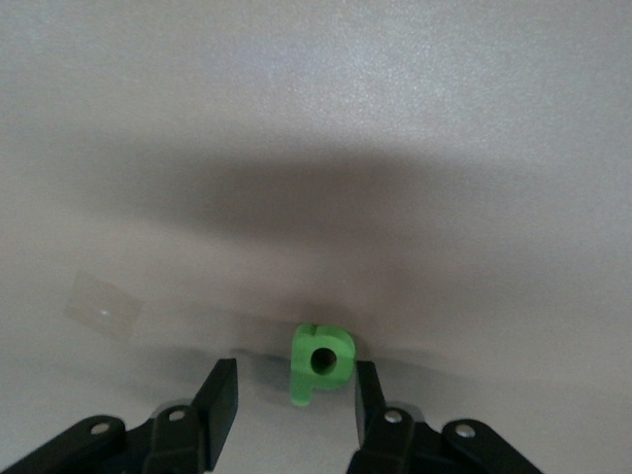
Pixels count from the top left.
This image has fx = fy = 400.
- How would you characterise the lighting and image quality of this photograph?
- Dim and slightly grainy, with soft shadows
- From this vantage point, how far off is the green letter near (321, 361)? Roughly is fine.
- The camera is 155 mm from the green letter near (321, 361).
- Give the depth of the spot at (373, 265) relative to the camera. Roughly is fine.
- I'd estimate 146 mm.
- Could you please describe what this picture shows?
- The picture shows two black gripper fingers at the lower edge with a small bright green, letter-like piece with a round hole between them, against a plain greyish surface with soft shadows.
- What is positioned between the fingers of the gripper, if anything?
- A small green piece with a round hole
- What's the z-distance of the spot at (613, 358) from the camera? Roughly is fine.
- 146 mm or so.
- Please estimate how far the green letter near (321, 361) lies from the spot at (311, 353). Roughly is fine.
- approx 10 mm
